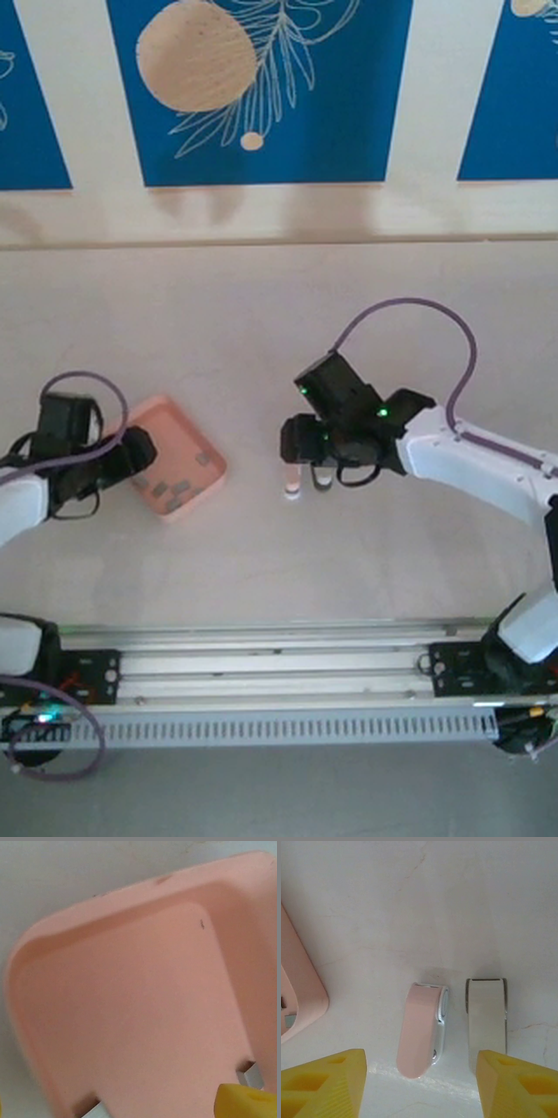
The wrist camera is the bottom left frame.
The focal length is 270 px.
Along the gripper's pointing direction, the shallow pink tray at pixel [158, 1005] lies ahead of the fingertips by 5.5 cm.
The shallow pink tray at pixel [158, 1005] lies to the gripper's right.
